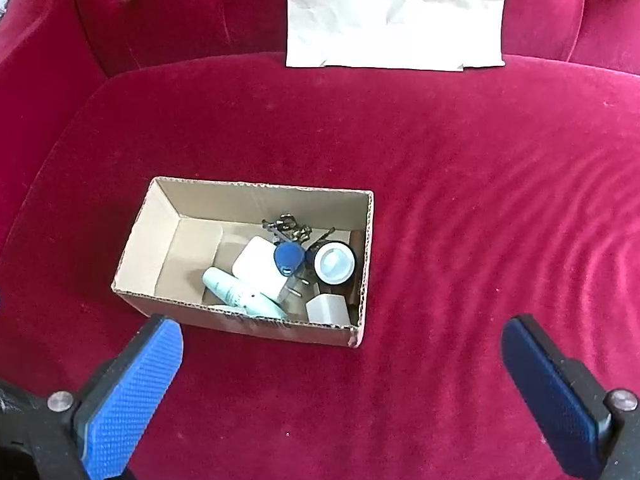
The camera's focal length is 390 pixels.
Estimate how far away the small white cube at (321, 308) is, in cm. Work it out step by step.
Actual size ≈ 3.5 cm
Endpoints: (305, 307), (347, 310)
Size in pixels = sqrt((347 - 305)^2 + (310 - 307)^2) = 42 px
Depth = focal length * actual size / size in pixels = 390 * 3.5 / 42 = 32.5 cm
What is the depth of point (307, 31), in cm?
51.0
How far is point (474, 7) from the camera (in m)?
0.483
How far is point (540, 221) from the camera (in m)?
0.373
